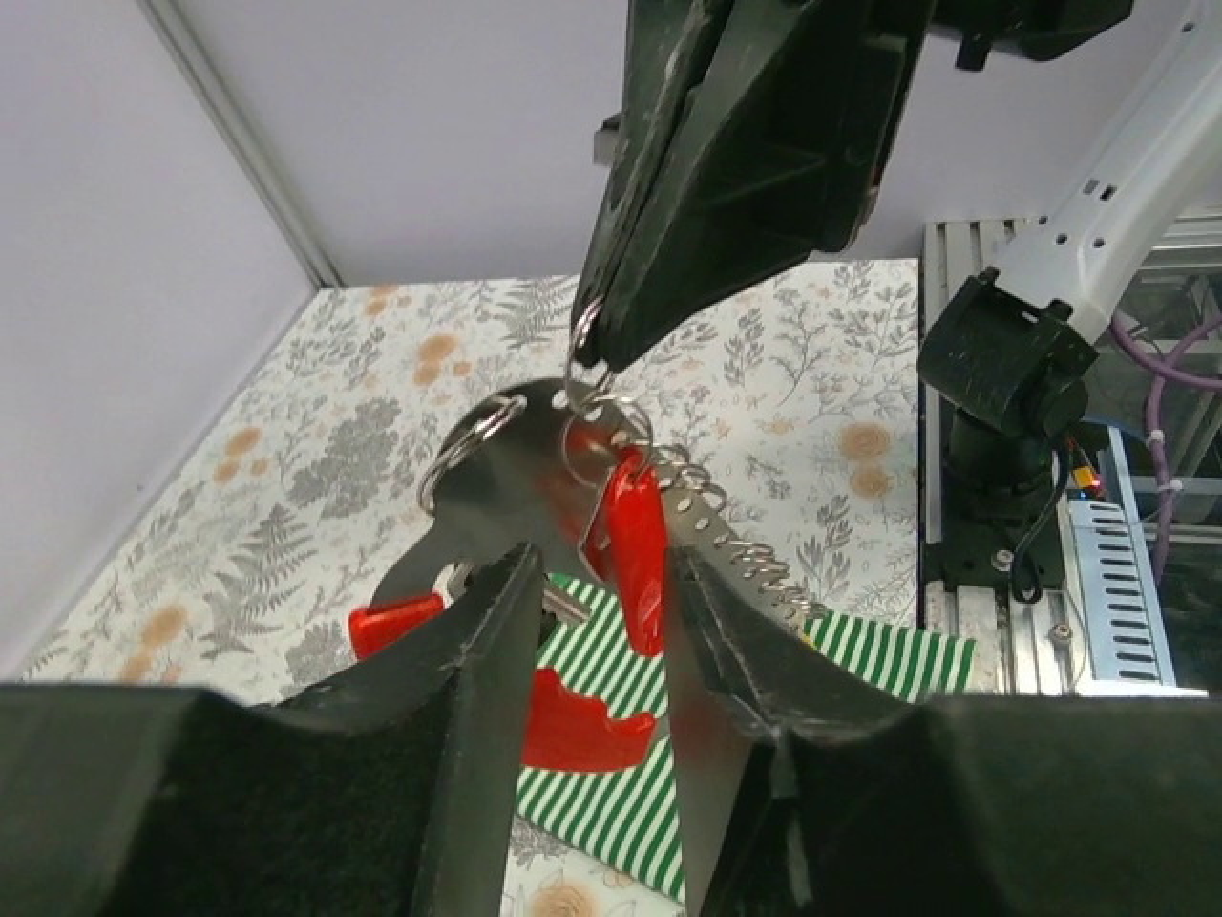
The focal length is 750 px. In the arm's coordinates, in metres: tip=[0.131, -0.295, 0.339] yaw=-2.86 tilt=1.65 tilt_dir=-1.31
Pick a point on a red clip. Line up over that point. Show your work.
Red clip: pixel (375, 629)
Where the gripper would land: (614, 608)
Offset right in the picture ≈ -0.048 m
Offset up in the picture ≈ -0.007 m
Picture right, in the arm's axes = (cos(yaw), sin(yaw)) = (cos(-2.86), sin(-2.86)) = (-0.961, -0.278)
Picture up, in the arm's axes = (-sin(yaw), cos(yaw)) = (0.278, -0.961)
Move = offset right × picture right + offset up × picture up = -0.048 × (-0.961, -0.278) + (-0.007) × (0.278, -0.961) = (0.044, 0.020) m
Target = tip + move = (0.131, -0.295) + (0.044, 0.020) = (0.175, -0.275) m
Distance to move = √(0.044² + 0.020²) = 0.048 m
Lined up to begin with (within 0.02 m)? 0.048 ≥ 0.02, so no
